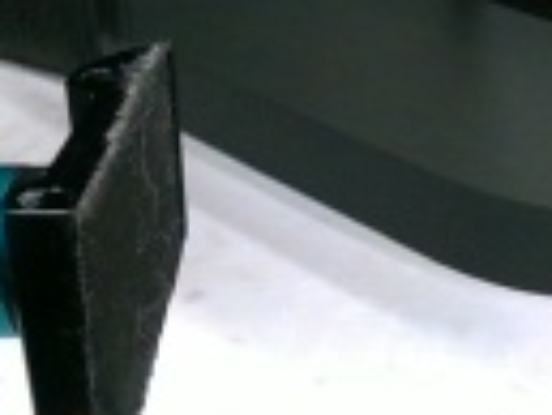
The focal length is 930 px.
[INFO] closest between the spot at x=267, y=365 and the spot at x=96, y=233: The spot at x=96, y=233.
[INFO] the spot at x=464, y=74 depth (from camera): 0.323 m.
[INFO] depth at the spot at x=404, y=254: 0.257 m.
